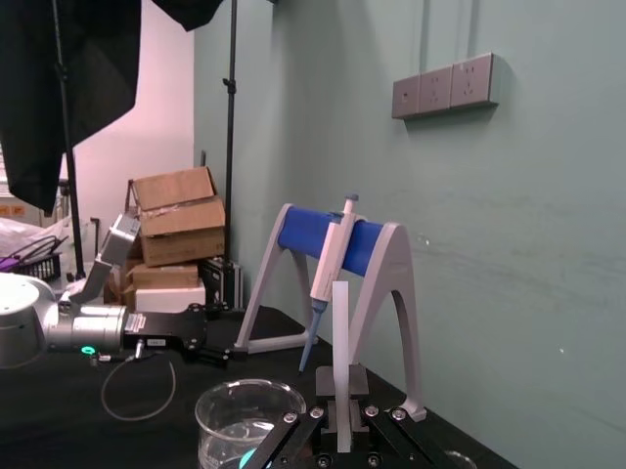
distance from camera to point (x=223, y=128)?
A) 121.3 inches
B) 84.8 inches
B
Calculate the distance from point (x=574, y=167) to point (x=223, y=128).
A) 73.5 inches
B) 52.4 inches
A
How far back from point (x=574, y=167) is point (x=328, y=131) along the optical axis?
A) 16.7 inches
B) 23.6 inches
B
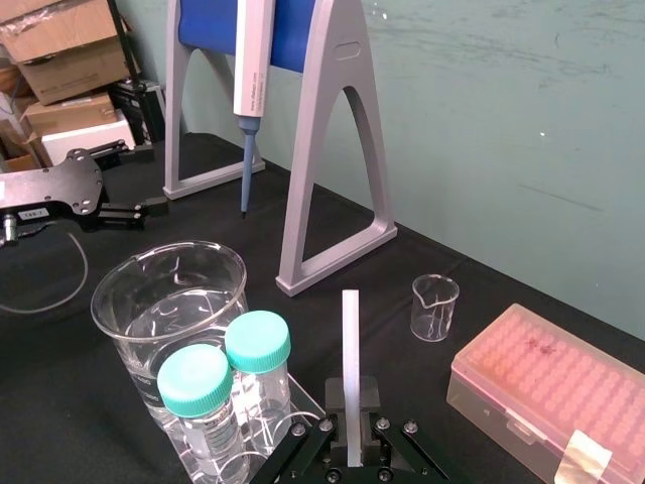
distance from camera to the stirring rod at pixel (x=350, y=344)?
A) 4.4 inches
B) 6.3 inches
B
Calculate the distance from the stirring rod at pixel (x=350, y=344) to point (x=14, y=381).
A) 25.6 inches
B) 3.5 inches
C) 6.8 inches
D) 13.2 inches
D
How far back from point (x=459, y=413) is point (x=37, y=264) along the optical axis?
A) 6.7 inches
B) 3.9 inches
A
